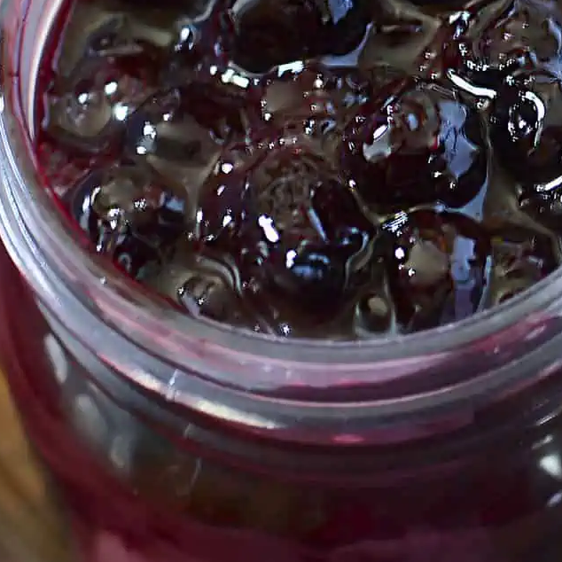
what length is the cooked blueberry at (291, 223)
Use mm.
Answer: 17 millimeters
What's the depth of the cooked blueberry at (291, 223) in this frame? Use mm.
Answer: 248 millimeters
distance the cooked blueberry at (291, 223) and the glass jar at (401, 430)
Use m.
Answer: 0.023 meters
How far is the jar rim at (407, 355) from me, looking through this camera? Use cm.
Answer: 24.2 centimeters
